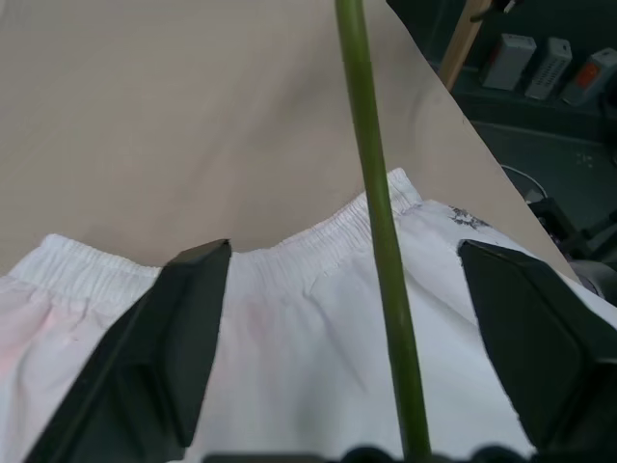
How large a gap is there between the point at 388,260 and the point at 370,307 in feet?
0.39

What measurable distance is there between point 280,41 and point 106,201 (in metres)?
0.22

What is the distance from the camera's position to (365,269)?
0.21 metres

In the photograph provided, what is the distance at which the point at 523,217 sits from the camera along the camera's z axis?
26.2 centimetres

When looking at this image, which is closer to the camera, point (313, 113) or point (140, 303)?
point (140, 303)

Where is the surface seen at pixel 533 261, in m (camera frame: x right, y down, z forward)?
(0.048, 0.006, 0.080)

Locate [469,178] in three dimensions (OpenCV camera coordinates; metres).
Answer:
(0.120, -0.039, 0.278)

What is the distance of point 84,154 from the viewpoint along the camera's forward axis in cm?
26.7

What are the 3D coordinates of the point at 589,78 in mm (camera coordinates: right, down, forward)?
(887, -481, 1183)

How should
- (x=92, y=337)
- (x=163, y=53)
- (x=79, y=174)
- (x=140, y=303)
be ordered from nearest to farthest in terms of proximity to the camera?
(x=140, y=303) → (x=92, y=337) → (x=79, y=174) → (x=163, y=53)

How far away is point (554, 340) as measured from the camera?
67 mm

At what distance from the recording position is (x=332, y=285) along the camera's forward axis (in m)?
0.21

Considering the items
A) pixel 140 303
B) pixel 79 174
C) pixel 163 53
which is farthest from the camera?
pixel 163 53

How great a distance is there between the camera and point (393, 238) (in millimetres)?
92

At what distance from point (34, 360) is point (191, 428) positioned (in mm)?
138

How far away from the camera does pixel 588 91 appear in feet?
3.95

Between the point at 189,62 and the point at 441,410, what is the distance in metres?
0.33

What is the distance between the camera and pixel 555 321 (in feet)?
0.22

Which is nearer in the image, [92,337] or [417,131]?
[92,337]

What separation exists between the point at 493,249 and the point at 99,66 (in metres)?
0.35

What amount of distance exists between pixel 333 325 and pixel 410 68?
0.27 meters

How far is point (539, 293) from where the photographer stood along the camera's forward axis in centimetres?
7.2

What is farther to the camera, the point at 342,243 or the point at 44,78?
the point at 44,78
